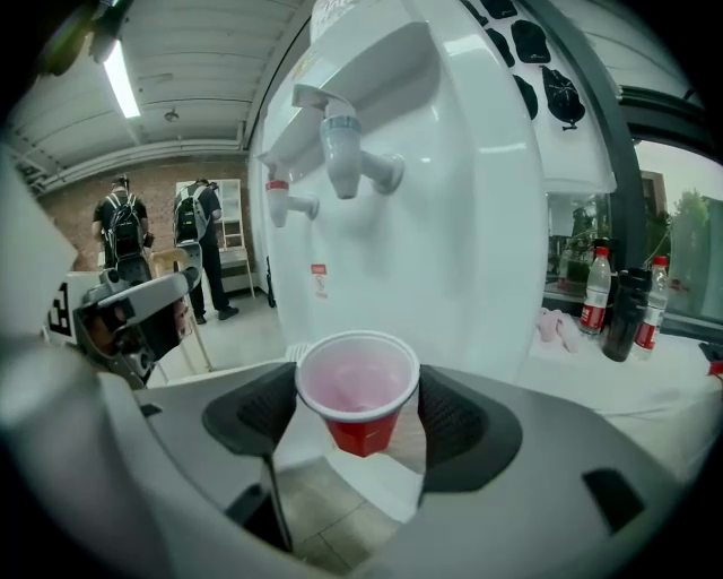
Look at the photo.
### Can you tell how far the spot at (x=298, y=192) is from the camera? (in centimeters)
~20.7 centimeters.

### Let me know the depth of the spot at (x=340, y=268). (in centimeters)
~17.5 centimeters.

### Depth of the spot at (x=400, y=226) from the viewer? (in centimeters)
~11.8 centimeters.

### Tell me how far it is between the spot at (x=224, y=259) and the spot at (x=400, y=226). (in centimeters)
~277.6 centimeters.

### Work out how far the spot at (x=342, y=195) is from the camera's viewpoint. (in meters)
~0.091 meters.

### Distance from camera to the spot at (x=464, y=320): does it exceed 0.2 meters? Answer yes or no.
No.

